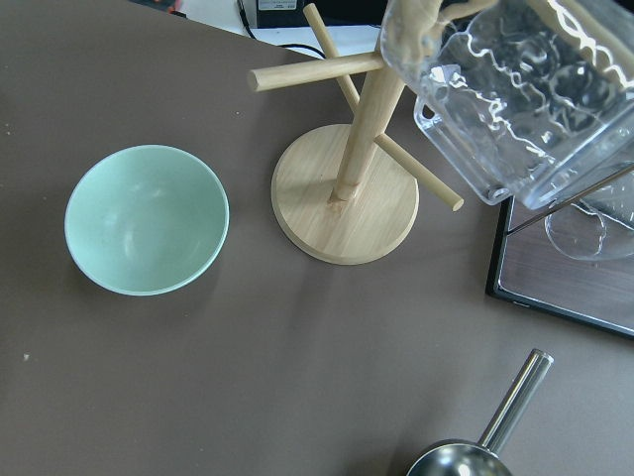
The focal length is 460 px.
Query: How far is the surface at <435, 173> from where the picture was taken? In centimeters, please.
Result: approx. 48.8 cm
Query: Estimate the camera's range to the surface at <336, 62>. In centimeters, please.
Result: approx. 23.7 cm
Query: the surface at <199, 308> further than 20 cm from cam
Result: yes
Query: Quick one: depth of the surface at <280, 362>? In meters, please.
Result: approx. 0.416 m
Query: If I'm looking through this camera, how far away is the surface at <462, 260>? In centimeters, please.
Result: approx. 46.0 cm
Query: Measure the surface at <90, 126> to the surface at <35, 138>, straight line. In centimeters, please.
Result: approx. 5.4 cm
